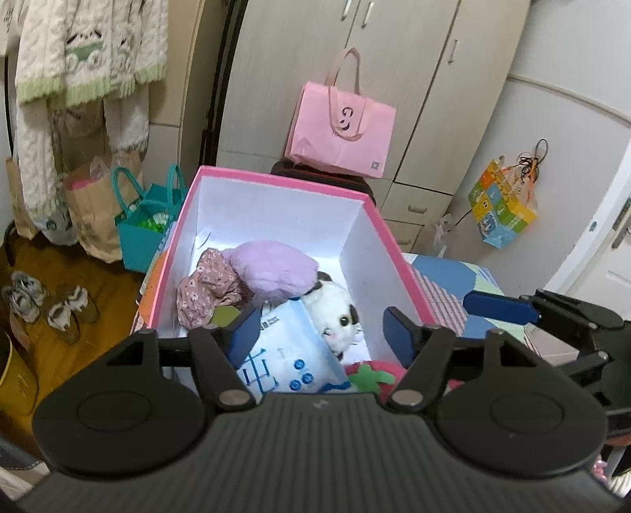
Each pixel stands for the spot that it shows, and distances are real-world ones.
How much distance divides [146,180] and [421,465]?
131.7cm

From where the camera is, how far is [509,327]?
1.327 feet

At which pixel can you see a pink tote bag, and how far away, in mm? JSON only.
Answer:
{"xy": [341, 123], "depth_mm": 875}

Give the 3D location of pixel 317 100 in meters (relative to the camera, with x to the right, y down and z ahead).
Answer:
(-0.004, -0.444, 0.846)

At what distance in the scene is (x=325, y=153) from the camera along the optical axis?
2.914 feet

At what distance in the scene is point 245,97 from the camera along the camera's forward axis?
0.866 metres

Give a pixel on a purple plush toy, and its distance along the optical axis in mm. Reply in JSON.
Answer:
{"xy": [273, 268], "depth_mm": 212}

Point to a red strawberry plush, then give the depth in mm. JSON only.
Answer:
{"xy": [374, 375], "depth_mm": 227}

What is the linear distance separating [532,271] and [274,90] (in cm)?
104.4

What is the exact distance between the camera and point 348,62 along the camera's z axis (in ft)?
2.752

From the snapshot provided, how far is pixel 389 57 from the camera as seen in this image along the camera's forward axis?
842mm

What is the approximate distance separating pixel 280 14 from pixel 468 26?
2.258ft

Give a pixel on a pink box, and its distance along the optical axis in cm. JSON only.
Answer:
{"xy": [394, 252], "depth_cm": 28.6}

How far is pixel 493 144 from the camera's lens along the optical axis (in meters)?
1.050

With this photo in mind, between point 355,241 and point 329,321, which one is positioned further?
point 355,241

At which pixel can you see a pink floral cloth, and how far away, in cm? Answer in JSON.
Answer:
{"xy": [204, 289], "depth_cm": 22.2}

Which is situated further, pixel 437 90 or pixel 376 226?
pixel 437 90

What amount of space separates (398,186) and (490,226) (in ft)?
1.417

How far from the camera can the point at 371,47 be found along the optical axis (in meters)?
0.814

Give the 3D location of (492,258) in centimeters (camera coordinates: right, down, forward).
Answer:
(66.7, 6.0, 99.1)

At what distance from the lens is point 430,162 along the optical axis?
1.133 metres

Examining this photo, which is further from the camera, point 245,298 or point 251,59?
point 251,59

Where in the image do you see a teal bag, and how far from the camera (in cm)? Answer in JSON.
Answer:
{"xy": [144, 232], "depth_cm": 75.7}
